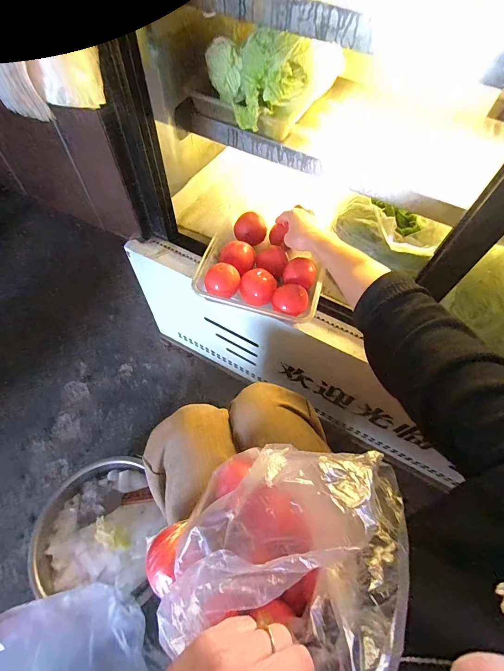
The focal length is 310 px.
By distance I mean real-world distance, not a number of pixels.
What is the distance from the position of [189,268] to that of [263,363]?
0.302m

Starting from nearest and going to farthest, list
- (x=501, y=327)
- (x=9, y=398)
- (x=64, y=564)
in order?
(x=501, y=327) → (x=64, y=564) → (x=9, y=398)

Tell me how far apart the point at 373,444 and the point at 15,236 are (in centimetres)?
146.6

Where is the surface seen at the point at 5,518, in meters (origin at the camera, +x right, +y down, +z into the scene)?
(-0.617, 0.460, 0.780)

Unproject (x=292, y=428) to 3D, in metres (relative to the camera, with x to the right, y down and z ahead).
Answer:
(0.058, 0.135, 0.448)

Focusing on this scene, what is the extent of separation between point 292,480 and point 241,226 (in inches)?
21.78

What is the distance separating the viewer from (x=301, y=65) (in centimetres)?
48.9

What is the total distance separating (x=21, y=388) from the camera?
0.971 m

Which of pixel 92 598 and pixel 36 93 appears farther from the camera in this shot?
pixel 92 598

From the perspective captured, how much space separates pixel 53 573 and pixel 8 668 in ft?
0.702

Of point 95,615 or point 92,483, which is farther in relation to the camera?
point 92,483

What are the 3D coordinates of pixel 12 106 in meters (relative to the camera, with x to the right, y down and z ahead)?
(-0.296, -0.284, 0.384)

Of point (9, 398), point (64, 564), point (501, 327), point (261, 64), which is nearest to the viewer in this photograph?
point (261, 64)

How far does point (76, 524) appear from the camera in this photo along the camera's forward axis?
71.6cm

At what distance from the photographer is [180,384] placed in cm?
98.6

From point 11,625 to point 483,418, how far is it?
2.482 ft

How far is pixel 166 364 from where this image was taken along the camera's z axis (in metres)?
1.005

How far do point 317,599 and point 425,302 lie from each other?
1.034 feet

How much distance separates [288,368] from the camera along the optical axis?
73.5cm

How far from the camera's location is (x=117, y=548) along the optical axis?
67.3 cm

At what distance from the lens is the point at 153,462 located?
1.524 ft

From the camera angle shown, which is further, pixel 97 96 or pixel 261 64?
pixel 261 64

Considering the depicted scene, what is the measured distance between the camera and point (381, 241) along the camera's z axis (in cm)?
59.6
